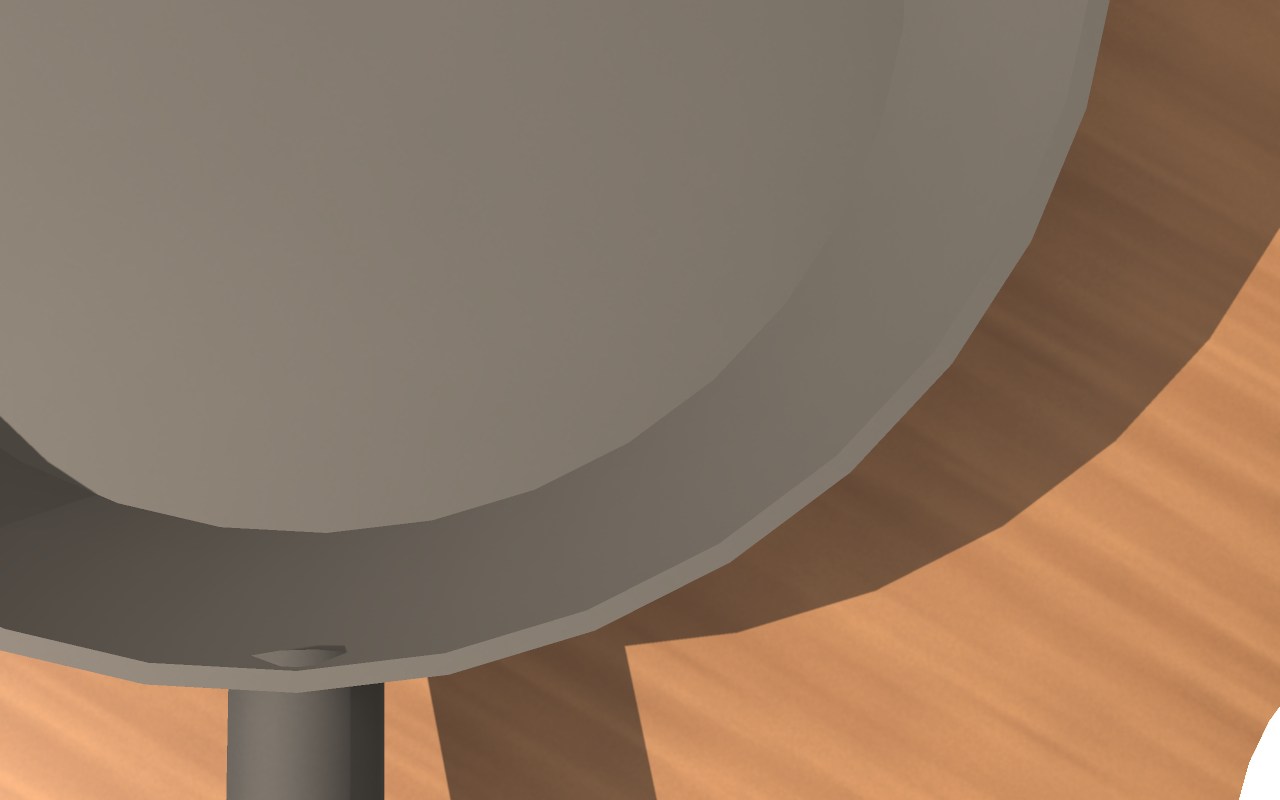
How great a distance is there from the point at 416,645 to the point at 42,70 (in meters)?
0.118

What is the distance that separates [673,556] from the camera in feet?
1.319

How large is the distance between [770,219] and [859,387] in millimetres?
47

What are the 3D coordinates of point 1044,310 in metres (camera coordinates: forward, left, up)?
(0.451, -0.063, 0.014)

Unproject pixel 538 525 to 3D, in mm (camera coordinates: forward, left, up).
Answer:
(429, 15, -19)

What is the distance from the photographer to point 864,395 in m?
0.409

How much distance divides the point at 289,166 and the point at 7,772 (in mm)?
102

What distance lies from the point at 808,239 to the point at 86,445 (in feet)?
0.379

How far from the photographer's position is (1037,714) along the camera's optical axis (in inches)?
17.35

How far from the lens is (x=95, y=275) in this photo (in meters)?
0.448

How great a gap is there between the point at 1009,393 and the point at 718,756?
0.072 metres

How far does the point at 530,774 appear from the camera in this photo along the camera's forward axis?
43.9 cm

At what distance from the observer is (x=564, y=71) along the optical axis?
1.487ft

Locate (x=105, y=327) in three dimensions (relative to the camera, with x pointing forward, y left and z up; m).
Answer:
(0.447, 0.082, 0.011)

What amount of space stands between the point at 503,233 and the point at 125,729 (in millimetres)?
95

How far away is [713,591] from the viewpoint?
444 mm

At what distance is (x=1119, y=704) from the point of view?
0.441 metres

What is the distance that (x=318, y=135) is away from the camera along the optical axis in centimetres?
45.2
